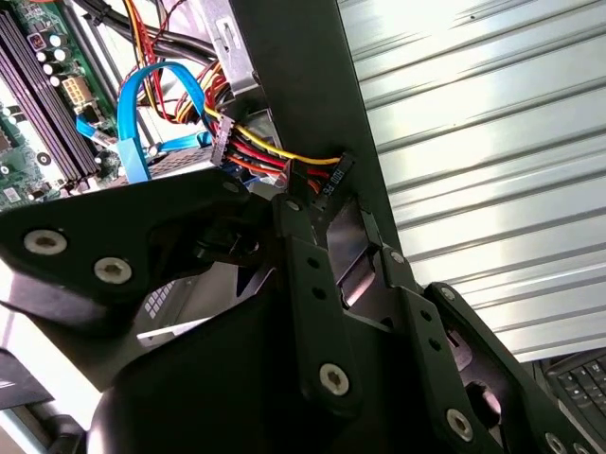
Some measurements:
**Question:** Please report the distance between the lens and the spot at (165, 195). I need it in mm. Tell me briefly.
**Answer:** The camera is separated from the spot at (165, 195) by 93 millimetres.

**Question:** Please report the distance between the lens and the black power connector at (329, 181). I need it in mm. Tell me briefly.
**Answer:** The camera is separated from the black power connector at (329, 181) by 152 millimetres.

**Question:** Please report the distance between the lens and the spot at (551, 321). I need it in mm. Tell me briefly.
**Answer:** The camera is separated from the spot at (551, 321) by 410 millimetres.

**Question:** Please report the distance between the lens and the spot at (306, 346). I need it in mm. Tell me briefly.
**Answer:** The camera is separated from the spot at (306, 346) by 69 millimetres.

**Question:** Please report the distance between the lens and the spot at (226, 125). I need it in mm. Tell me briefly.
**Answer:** The camera is separated from the spot at (226, 125) by 145 millimetres.

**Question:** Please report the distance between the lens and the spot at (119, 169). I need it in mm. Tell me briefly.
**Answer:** The camera is separated from the spot at (119, 169) by 335 millimetres.

